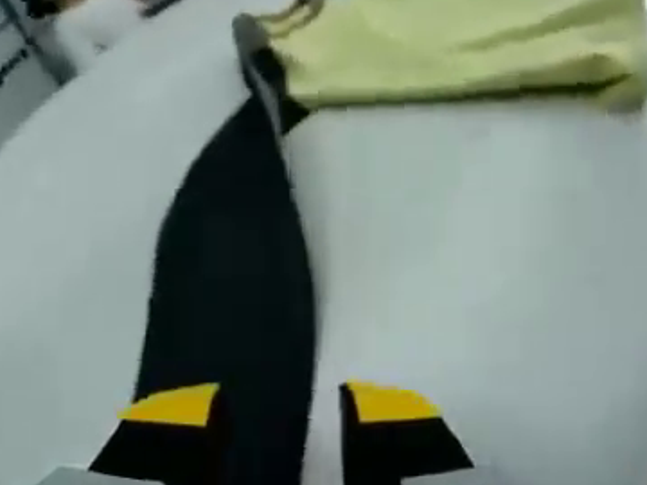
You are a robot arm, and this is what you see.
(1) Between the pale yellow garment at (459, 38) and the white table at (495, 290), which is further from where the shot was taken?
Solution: pale yellow garment
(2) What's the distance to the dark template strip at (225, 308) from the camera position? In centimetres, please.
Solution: 19.2
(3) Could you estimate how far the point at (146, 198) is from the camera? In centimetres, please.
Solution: 28.6
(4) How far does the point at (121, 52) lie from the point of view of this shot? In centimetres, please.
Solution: 75.6
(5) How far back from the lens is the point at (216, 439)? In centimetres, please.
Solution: 8.7
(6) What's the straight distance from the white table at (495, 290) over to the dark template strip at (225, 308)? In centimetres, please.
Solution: 13.1
